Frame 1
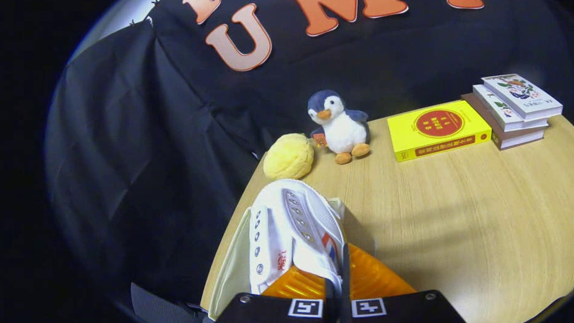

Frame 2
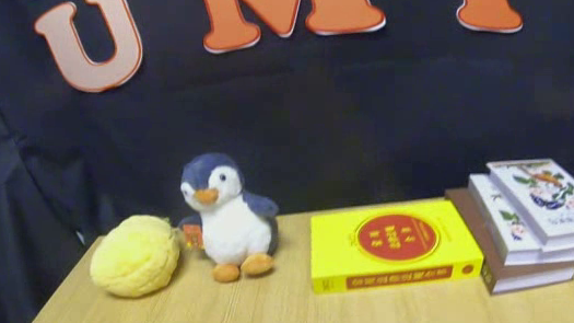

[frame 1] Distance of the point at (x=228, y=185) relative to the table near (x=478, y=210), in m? 1.033 m
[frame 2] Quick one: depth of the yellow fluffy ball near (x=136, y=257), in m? 0.516 m
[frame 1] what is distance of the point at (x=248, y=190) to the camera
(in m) 0.736 m
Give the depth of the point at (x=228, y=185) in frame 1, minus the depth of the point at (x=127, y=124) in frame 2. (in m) 0.211 m
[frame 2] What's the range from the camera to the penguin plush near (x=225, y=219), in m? 0.554 m
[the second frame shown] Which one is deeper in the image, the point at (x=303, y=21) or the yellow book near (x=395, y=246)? the point at (x=303, y=21)
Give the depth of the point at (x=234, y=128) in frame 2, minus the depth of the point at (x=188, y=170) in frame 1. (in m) -0.169 m
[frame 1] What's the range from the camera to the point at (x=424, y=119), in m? 0.447 m
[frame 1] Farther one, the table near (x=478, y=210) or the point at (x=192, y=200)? the point at (x=192, y=200)
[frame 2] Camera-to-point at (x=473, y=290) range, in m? 0.445 m
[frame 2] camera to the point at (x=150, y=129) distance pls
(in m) 0.825 m
